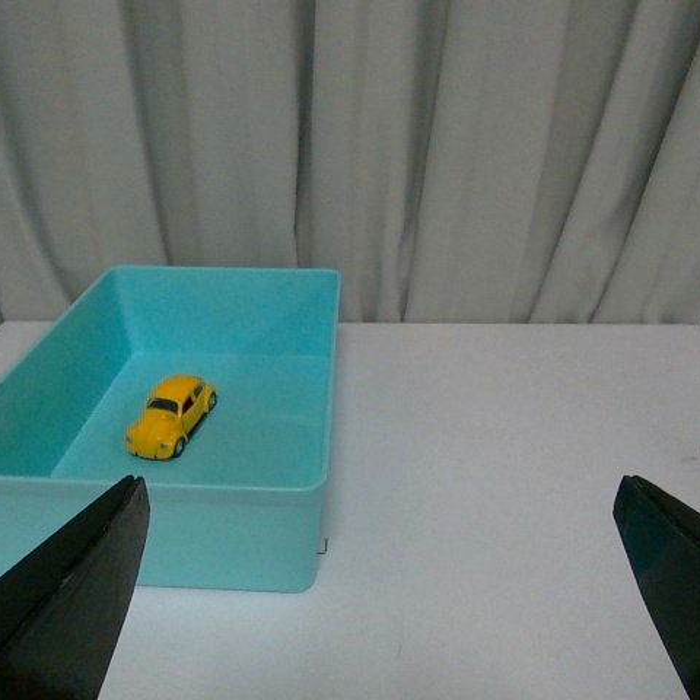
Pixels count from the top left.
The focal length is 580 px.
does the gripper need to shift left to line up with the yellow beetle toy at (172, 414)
Yes.
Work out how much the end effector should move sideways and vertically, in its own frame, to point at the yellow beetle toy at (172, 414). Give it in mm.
Left by 129 mm, down by 209 mm.
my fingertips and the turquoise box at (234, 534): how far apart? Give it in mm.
Approximately 258 mm.
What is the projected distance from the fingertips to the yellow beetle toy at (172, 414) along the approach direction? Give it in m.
Approximately 0.312 m.
